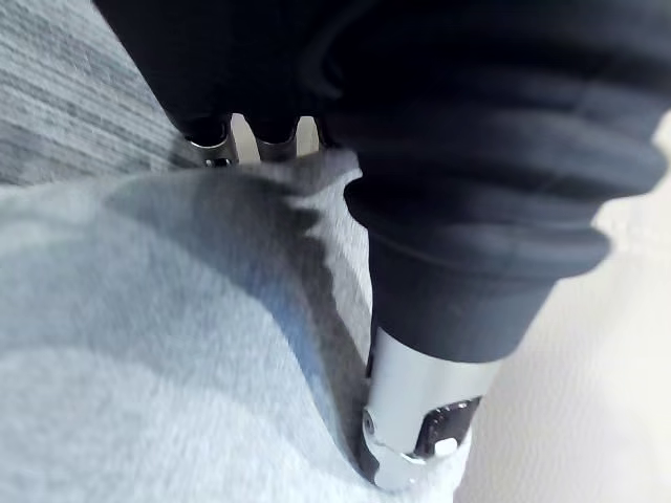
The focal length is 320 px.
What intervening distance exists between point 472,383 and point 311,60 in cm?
7.9

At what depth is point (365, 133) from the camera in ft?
0.21

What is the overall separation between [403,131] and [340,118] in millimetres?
18

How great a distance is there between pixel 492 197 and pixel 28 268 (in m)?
0.15

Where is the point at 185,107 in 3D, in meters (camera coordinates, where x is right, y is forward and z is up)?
(-0.049, 0.098, 0.047)

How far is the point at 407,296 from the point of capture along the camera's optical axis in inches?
2.65

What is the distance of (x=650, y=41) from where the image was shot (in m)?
0.04

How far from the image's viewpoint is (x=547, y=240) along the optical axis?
0.186 feet

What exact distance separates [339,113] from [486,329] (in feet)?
0.18

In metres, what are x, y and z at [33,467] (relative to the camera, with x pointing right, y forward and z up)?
(-0.095, 0.095, -0.063)

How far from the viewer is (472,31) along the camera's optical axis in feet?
0.15

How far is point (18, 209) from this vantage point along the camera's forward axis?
122 mm

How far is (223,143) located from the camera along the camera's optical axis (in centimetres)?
12.2

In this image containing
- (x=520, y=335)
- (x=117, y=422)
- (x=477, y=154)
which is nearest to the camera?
(x=477, y=154)

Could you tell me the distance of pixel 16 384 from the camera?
10.3 cm

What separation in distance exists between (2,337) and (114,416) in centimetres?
4.8

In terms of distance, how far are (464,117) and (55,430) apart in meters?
0.14

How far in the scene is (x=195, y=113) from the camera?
102 millimetres

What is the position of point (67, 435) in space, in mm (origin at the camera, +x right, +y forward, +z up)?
(-89, 101, -56)

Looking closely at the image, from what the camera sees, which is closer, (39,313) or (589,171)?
(589,171)

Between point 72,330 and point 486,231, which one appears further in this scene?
point 72,330

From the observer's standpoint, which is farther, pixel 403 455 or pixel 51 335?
pixel 51 335

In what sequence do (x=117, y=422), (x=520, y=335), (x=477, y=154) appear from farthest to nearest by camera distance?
(x=117, y=422) > (x=520, y=335) > (x=477, y=154)
